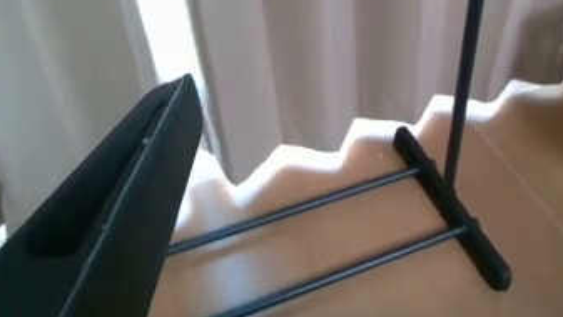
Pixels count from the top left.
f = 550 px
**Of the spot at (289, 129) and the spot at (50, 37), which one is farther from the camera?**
the spot at (289, 129)

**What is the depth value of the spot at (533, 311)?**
0.880 metres

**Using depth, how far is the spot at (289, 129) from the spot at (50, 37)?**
0.466 metres

